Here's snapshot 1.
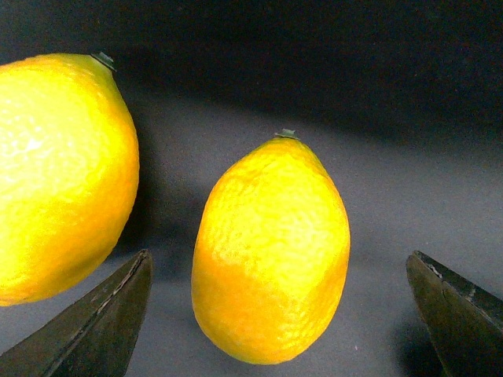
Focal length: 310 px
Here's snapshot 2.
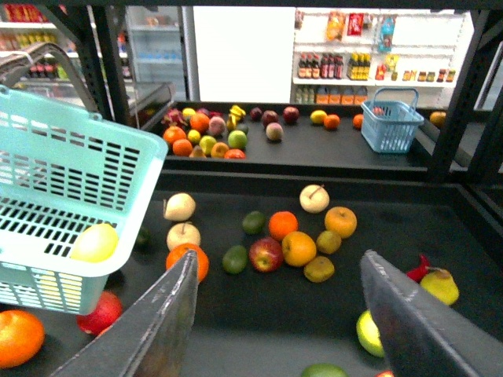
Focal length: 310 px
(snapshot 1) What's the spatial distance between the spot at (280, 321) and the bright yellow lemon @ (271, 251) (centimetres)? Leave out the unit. 2.2
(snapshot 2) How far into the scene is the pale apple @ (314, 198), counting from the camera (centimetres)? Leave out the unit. 94.0
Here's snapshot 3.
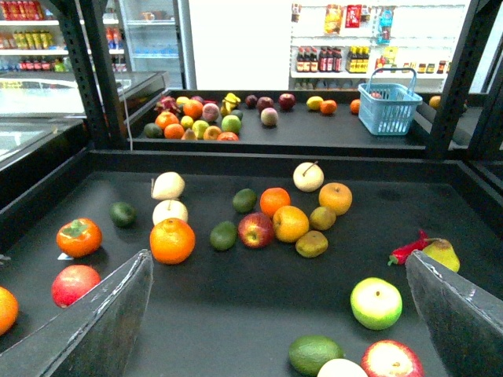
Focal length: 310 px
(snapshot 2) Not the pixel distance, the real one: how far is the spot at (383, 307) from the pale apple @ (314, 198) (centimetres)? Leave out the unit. 86.3
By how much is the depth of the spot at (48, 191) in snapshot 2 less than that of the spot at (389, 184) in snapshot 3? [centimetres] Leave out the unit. 37.8
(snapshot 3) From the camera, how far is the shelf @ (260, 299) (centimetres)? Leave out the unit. 60.1
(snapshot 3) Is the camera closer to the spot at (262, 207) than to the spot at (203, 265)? nope
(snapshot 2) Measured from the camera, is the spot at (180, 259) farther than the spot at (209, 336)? nope
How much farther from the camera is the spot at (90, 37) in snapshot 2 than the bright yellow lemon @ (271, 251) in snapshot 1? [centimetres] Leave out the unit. 78.0
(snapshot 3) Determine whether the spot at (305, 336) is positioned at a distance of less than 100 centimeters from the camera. yep
